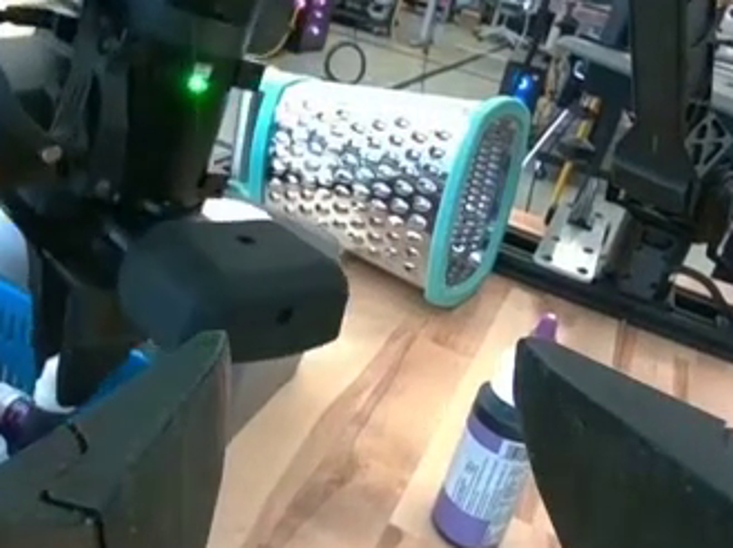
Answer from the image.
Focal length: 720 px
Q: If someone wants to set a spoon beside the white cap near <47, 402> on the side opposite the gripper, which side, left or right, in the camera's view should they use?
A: left
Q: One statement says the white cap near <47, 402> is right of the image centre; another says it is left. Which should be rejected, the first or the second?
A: the first
